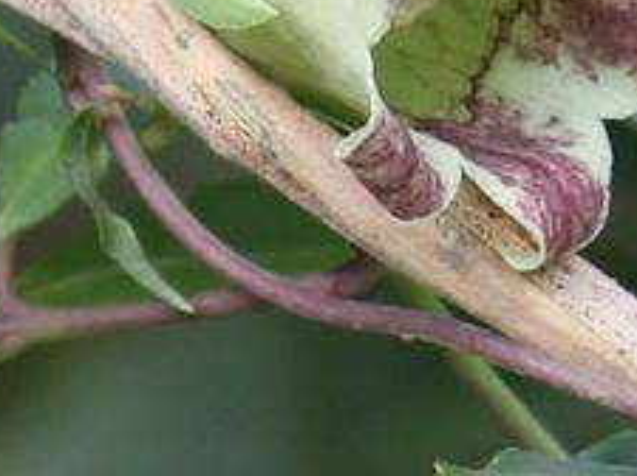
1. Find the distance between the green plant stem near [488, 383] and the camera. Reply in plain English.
I'd estimate 7.8 inches.
